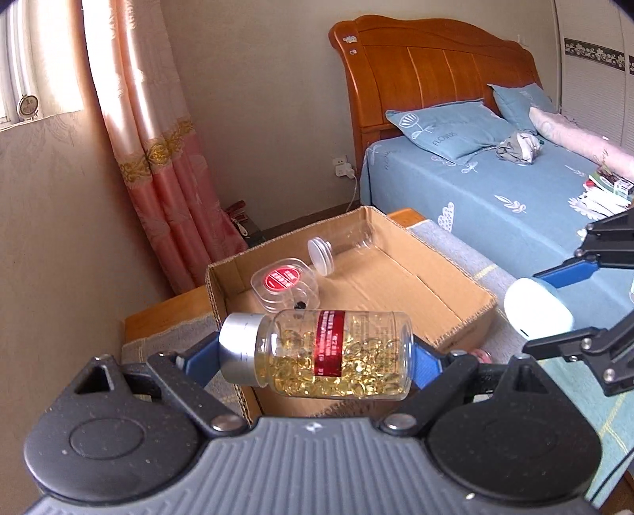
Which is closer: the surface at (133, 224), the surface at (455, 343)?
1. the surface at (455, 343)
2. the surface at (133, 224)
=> 1
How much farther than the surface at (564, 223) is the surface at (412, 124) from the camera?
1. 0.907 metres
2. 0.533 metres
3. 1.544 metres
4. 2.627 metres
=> 2
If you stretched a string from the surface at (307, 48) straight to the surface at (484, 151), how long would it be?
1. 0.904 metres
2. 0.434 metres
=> 1
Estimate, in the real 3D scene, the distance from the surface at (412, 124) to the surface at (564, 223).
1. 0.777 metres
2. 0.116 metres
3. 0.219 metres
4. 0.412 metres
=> 1
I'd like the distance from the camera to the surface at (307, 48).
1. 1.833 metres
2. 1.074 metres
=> 2
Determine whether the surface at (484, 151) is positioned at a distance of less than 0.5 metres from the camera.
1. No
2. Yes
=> 1
